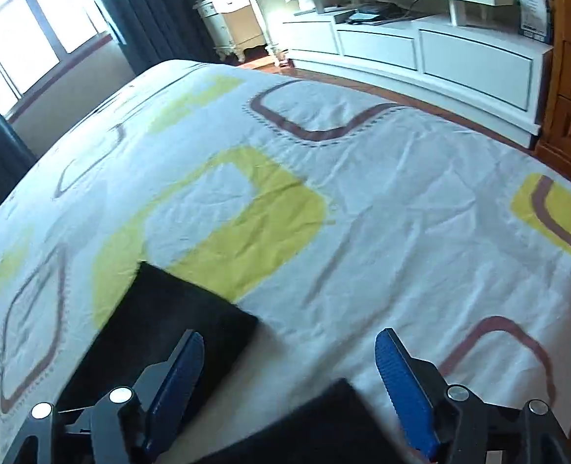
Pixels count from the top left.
Of the spot at pixel <453, 296> and the spot at pixel <437, 102>, which one is farther from the camera?

The spot at pixel <437, 102>

how far away is the white sheet seen at <385, 184> from the camera in this shot

0.27 m

How far does the white TV cabinet seen at <424, 46> lie from the point of view of this shot?

0.94 m

0.09 m: is the spot at pixel <521, 286> farther than that from the camera? Reply YES or NO.

YES

What's the camera's distance to the spot at pixel <307, 463>?

0.14 m

What's the distance to the spot at pixel <284, 442> from the camera position?

0.15 m

Are the camera and the spot at pixel <448, 397> separated by more than 0.1 m? Reply YES or NO.

NO

distance from camera to the spot at pixel <219, 454>?

0.15 m

